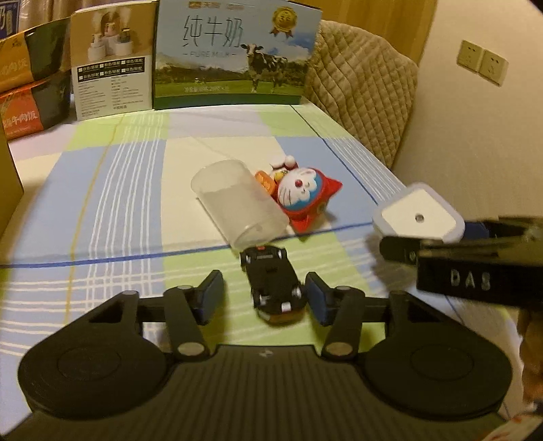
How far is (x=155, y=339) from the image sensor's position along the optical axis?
12.4 cm

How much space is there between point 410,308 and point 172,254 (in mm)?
156

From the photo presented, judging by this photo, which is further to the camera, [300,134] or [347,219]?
[300,134]

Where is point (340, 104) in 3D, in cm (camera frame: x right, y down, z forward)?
(18.5, -27.1, 56.4)

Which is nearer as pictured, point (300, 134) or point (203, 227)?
point (203, 227)

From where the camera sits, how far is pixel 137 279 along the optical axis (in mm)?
154

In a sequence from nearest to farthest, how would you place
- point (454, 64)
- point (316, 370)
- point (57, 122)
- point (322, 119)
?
point (316, 370), point (57, 122), point (322, 119), point (454, 64)

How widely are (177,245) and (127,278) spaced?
1.81 inches

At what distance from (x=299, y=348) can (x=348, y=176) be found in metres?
0.26

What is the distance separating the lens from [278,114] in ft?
1.32

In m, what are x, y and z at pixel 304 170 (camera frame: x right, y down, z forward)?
(0.031, -0.035, 0.199)

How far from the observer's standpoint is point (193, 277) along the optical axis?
16.5 centimetres

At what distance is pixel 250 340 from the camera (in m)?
0.14

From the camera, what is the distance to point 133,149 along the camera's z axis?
0.26 m

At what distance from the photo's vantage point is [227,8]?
10.97 inches

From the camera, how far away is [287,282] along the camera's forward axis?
0.15 meters

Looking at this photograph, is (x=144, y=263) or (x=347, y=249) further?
(x=347, y=249)

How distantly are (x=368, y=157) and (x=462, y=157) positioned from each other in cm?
49.5

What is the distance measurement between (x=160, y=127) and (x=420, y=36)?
82.2cm

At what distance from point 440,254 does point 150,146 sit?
0.983 feet

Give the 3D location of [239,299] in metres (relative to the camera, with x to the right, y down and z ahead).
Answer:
(-0.017, 0.056, 0.158)

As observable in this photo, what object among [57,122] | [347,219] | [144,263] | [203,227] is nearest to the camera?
[144,263]

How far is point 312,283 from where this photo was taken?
13.0 cm
